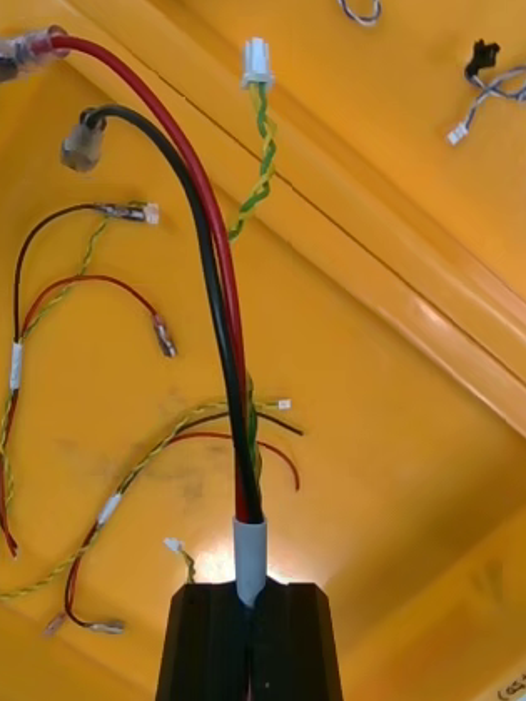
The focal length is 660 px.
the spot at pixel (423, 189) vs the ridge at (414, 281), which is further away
The spot at pixel (423, 189)
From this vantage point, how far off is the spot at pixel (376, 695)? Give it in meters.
About 0.353 meters
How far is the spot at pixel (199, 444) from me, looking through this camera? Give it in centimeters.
About 32.7 centimeters
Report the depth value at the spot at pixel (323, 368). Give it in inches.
About 12.2 inches
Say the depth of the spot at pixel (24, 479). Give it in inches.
About 13.3 inches
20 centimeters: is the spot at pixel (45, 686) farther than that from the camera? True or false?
True
